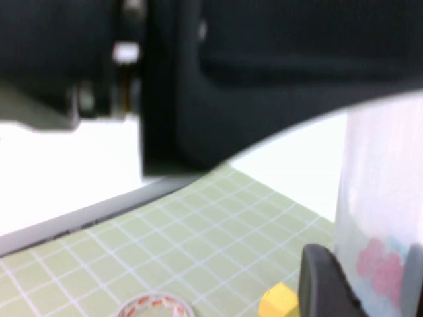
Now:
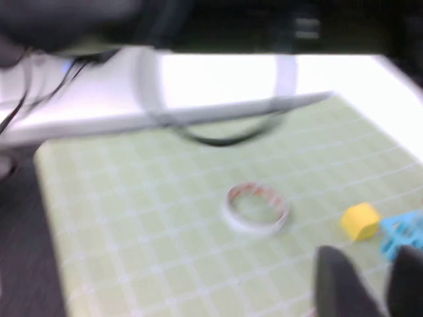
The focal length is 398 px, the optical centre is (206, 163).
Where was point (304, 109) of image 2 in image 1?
[192, 185]
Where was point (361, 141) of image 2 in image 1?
[259, 206]
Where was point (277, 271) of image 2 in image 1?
out of view
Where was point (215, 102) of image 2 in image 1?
[87, 203]
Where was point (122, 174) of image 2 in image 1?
out of view
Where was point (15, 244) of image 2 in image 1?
out of view
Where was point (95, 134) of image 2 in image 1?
out of view
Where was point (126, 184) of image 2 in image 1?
out of view
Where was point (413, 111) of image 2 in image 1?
[301, 162]
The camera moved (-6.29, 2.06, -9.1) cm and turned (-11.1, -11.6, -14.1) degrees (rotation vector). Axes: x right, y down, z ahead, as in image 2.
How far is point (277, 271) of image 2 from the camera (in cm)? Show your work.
Match in image 1: out of view, so can't triangulate
Estimated depth: about 48.0 cm
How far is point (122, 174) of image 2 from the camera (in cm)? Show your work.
Match in image 1: out of view, so can't triangulate
Estimated depth: about 55.7 cm
